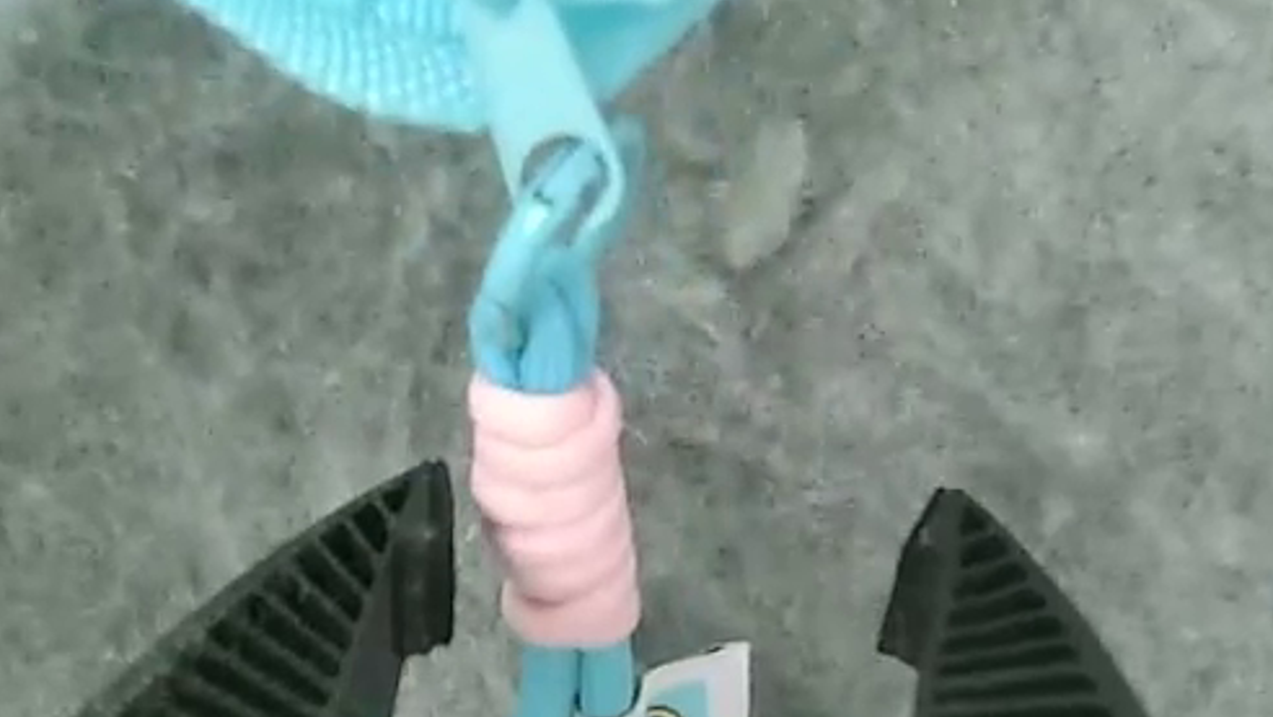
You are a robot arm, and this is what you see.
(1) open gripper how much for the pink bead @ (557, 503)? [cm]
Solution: 1.5 cm
